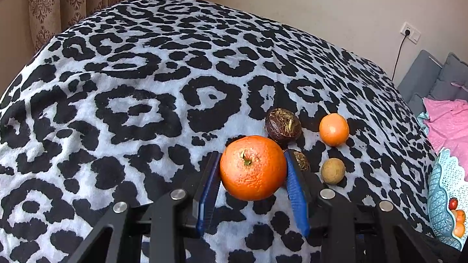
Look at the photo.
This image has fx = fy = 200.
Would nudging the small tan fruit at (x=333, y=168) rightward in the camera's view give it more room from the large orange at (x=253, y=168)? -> yes
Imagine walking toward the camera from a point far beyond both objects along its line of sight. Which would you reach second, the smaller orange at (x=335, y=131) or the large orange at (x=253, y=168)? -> the large orange
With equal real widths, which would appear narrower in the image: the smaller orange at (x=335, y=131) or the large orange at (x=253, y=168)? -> the smaller orange
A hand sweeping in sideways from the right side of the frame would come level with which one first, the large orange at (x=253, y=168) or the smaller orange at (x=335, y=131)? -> the smaller orange
